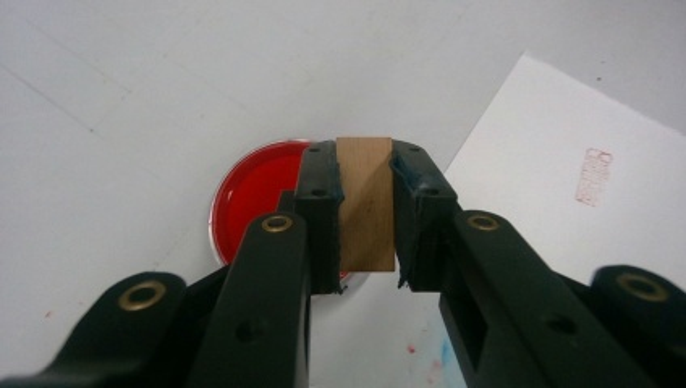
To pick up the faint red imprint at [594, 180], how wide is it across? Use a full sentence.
The real width of the faint red imprint at [594, 180] is roughly 0.013m.
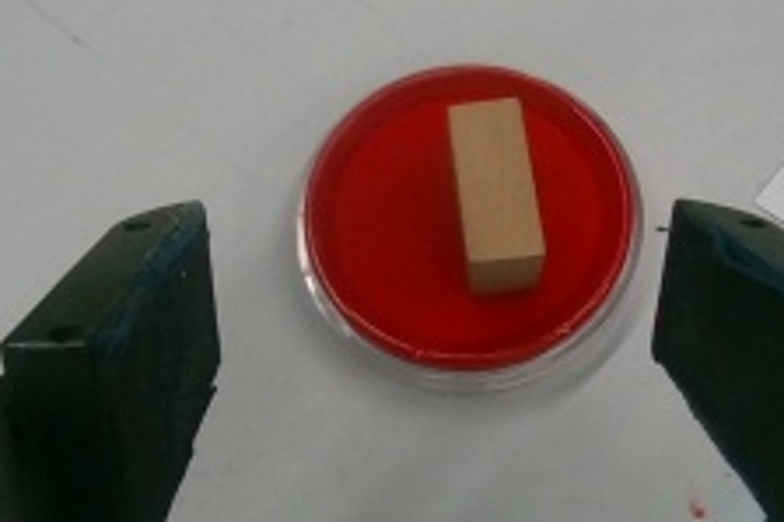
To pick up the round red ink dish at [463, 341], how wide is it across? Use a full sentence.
The real width of the round red ink dish at [463, 341] is roughly 0.078m.
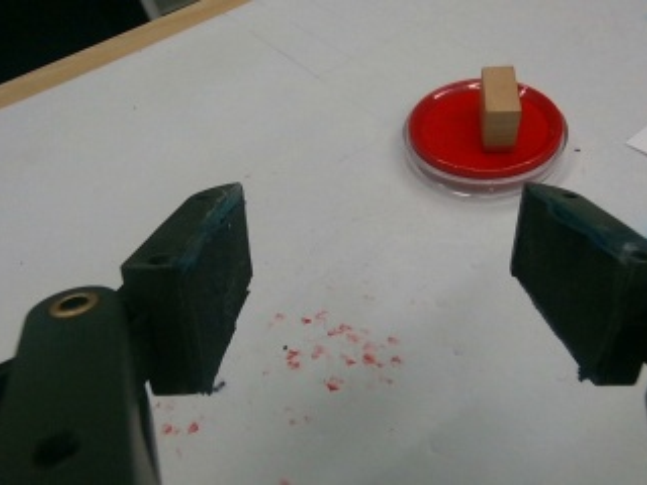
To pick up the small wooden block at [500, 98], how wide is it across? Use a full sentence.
The real width of the small wooden block at [500, 98] is roughly 0.016m.
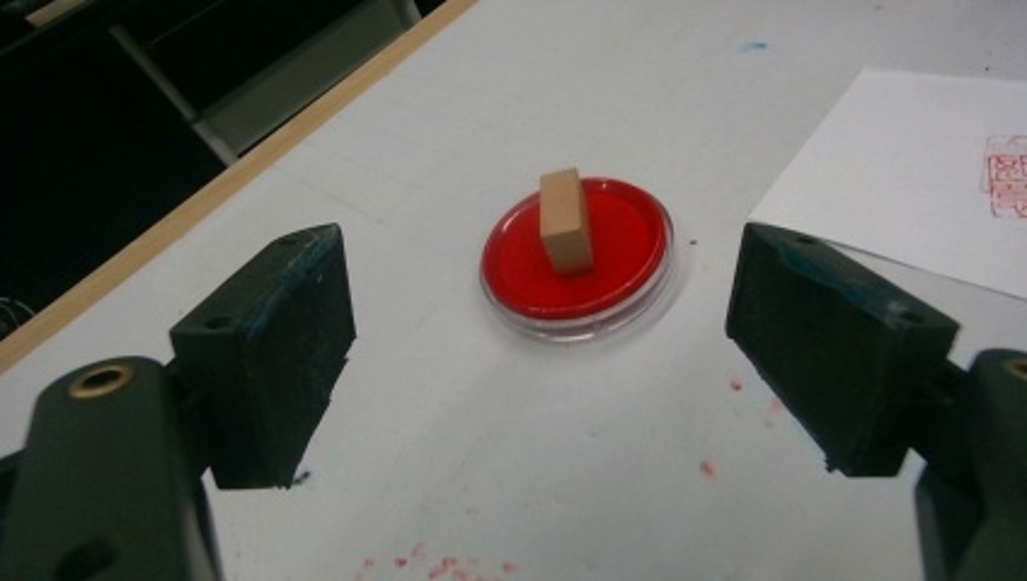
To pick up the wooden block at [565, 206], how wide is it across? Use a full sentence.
The real width of the wooden block at [565, 206] is roughly 0.016m.
